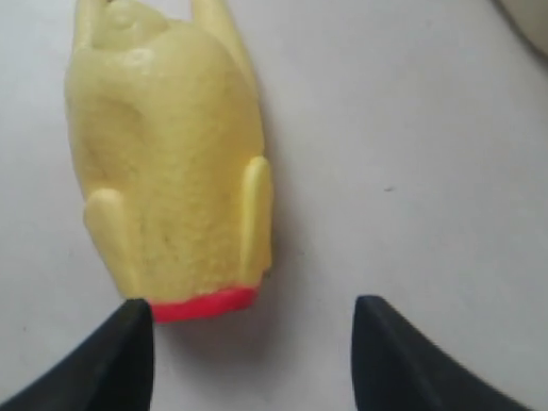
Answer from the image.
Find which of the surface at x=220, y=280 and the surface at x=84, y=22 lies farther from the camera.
The more distant is the surface at x=84, y=22.
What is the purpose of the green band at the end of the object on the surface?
The band is red, not green.
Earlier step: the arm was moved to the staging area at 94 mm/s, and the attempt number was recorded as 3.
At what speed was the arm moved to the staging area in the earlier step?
94 mm/s
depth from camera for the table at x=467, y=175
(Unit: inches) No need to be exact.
Somewhere near 10 in.
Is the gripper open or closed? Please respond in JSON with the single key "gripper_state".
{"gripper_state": "open"}
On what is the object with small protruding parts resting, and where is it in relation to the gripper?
It is resting on a pale, plain surface, just beyond the tips of the gripper.
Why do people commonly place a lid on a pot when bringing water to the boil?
A lid traps heat and steam, so the water boils sooner and less energy is used.
